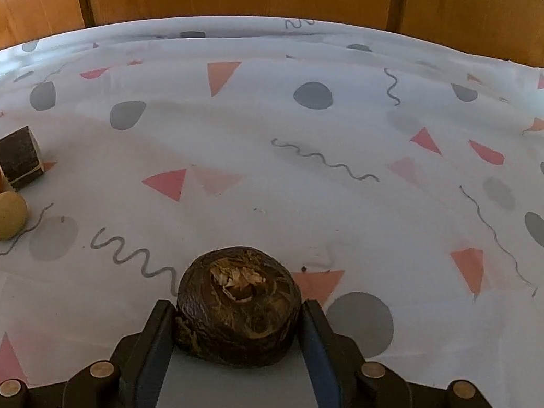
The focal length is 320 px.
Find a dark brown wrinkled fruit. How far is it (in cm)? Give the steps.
Pixel: (238, 301)
Edge pixels: (177, 295), (297, 317)
Apparent span = √((297 - 177)² + (317 - 295)²) = 122 px
Physical span ≈ 4.2 cm
Distance = focal length × physical span / apparent span = 320 × 4.2 / 122 = 11.0 cm
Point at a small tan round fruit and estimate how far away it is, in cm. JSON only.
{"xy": [7, 212], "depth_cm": 14.3}
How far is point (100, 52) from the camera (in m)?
0.304
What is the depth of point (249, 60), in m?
0.220
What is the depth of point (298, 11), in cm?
31.2
